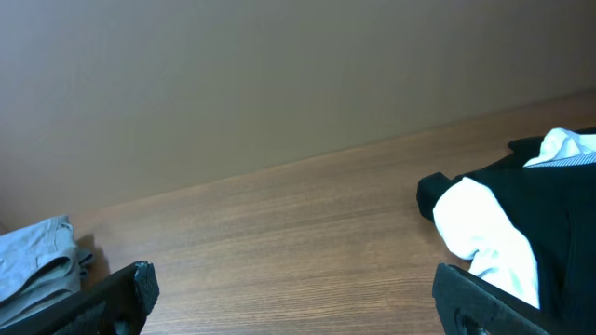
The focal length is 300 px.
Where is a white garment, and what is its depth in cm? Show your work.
Position in the image: (482, 238)
Opposite edges: (471, 265), (517, 231)
Span in pixels = √((517 − 471)² + (265 − 231)²) = 57 px
Actual span ≈ 5.2 cm
Distance from the camera = focal length × actual span ÷ span in pixels = 300 × 5.2 ÷ 57 = 27.4 cm
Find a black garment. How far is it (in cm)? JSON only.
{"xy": [545, 195], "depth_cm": 32.0}
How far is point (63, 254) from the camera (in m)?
0.447
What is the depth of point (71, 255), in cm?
45.3
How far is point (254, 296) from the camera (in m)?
0.347
